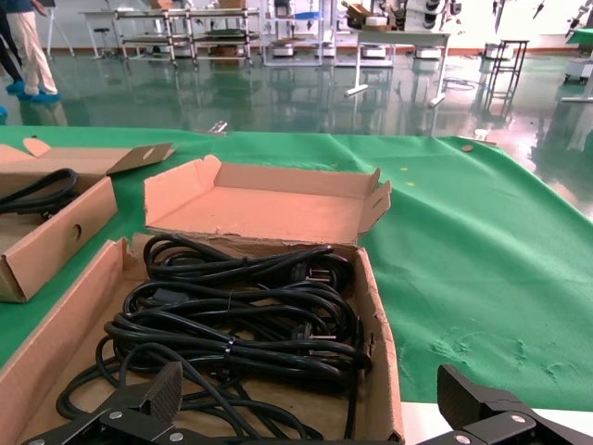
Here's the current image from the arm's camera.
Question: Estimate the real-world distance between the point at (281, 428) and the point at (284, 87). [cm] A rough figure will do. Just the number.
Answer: 400

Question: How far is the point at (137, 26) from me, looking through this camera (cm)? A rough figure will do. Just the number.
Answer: 506

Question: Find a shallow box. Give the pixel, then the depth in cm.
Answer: (46, 241), 36 cm

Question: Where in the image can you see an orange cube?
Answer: Can't see any orange cube.

